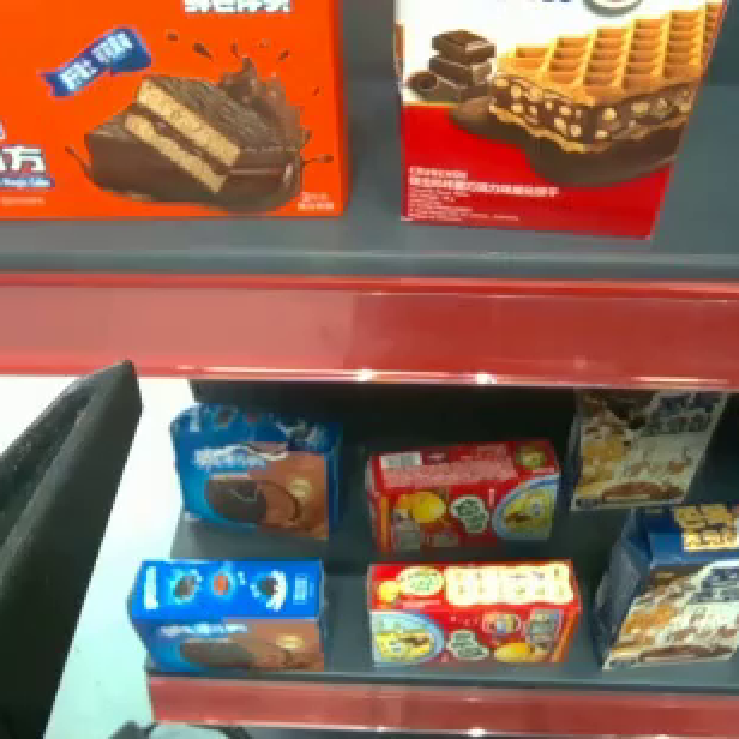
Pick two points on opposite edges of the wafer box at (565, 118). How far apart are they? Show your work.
Real size: about 8.6 cm
Edges: (404, 118), (689, 118)
Apparent size = 689 - 404 = 285 px
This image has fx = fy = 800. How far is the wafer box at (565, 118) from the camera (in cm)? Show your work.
Depth = focal length * real size / apparent size = 800 * 8.6 / 285 = 24.1 cm
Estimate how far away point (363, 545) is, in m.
0.62
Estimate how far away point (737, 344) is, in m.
0.27
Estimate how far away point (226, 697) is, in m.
0.57
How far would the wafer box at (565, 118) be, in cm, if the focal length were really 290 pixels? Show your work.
Depth = focal length * real size / apparent size = 290 * 8.6 / 285 = 8.8 cm
